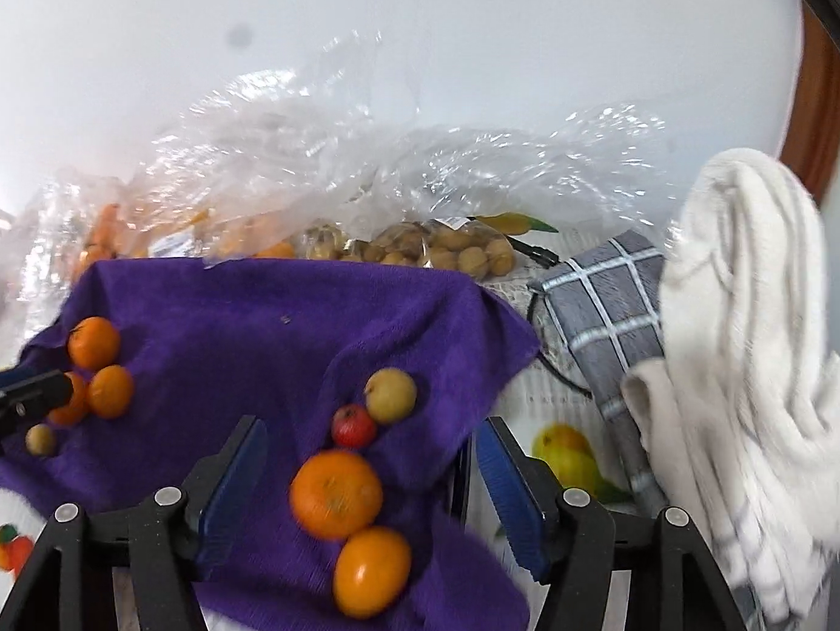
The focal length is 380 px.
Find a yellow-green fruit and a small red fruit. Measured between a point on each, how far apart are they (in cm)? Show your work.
Yellow-green fruit: pixel (391, 393), depth ≈ 18.3 cm
Small red fruit: pixel (353, 425), depth ≈ 17.9 cm
Difference across the image ≈ 2.4 cm
Depth difference = 18.3 - 17.9 = 0.4 cm
Straight-line distance = √(difference across the image² + depth difference²) = √(2.4² + 0.4²) = 2.4 cm
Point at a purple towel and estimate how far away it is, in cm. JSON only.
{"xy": [255, 311], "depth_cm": 25.6}
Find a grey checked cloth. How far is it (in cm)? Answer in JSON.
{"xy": [608, 311], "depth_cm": 19.0}
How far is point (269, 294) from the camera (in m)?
0.251
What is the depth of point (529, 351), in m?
0.214
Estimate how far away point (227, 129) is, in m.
0.262
